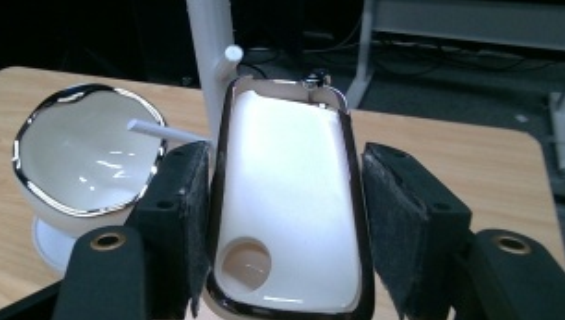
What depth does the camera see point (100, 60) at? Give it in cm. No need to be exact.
158 cm
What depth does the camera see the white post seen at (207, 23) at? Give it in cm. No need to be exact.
18 cm
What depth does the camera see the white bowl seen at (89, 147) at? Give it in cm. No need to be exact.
37 cm
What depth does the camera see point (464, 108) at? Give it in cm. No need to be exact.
166 cm
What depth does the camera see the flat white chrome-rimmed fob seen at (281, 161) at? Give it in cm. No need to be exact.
9 cm
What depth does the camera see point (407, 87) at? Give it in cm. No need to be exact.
179 cm
